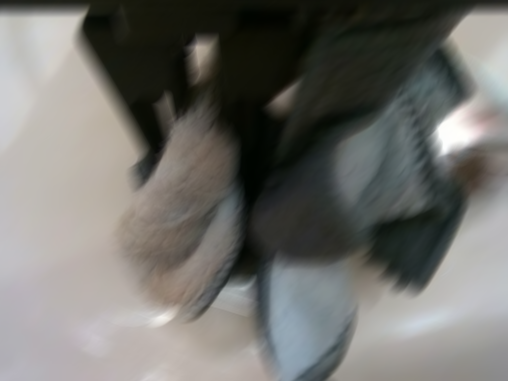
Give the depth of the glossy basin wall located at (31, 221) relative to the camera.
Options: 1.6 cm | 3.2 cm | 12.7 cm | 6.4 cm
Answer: 12.7 cm
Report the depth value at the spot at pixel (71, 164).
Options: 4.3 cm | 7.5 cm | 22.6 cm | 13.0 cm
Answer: 13.0 cm
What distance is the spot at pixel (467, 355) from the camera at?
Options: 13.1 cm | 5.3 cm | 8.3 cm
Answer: 13.1 cm
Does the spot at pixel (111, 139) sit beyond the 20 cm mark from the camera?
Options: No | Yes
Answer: No
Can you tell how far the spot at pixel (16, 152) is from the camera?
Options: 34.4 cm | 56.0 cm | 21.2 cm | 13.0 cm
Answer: 13.0 cm
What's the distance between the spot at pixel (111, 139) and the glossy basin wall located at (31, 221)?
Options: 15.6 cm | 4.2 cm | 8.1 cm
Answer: 4.2 cm
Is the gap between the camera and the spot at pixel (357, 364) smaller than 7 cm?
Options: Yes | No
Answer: No
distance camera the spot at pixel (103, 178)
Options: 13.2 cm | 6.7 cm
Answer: 13.2 cm
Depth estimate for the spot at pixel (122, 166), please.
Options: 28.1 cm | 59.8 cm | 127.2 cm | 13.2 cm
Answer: 13.2 cm
